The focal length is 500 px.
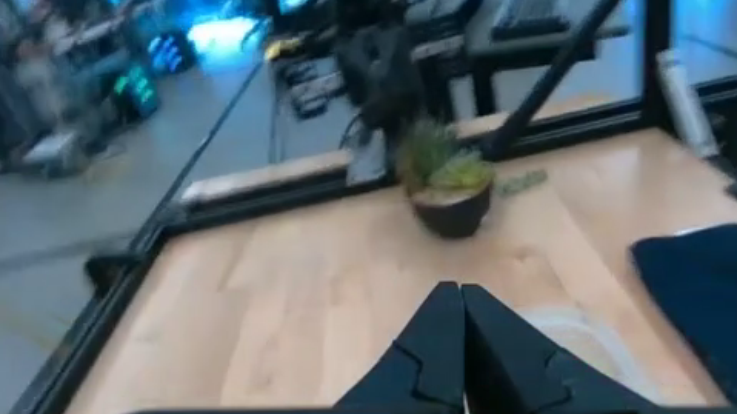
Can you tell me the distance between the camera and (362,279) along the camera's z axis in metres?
0.547

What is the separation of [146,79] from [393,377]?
17.587ft

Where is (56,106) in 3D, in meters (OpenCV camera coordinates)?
(-2.524, -0.808, 4.326)

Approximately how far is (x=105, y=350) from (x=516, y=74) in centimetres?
86.6

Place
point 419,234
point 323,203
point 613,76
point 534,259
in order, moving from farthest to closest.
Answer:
point 613,76
point 323,203
point 419,234
point 534,259

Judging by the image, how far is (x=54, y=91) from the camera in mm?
4301

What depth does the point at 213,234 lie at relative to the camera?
727 millimetres

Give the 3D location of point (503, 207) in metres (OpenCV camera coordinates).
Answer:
(0.166, 0.000, 0.598)

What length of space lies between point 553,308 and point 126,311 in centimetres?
48.8

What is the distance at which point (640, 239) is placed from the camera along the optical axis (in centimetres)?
48.0

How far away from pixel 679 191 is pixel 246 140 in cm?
347.5

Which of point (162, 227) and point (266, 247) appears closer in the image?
point (266, 247)

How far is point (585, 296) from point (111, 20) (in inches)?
202.17

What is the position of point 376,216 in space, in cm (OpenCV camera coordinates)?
(1.2, 1.3, 65.9)

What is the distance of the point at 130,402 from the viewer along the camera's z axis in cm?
48.1

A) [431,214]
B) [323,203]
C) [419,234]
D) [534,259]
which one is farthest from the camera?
[323,203]

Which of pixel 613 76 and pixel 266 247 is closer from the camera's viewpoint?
pixel 266 247

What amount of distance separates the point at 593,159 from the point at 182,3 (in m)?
4.999

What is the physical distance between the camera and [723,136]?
26.68 inches

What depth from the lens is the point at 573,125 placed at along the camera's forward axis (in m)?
0.704

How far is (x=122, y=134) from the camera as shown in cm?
471.6

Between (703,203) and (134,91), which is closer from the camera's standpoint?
(703,203)

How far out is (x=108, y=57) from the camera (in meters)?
4.621
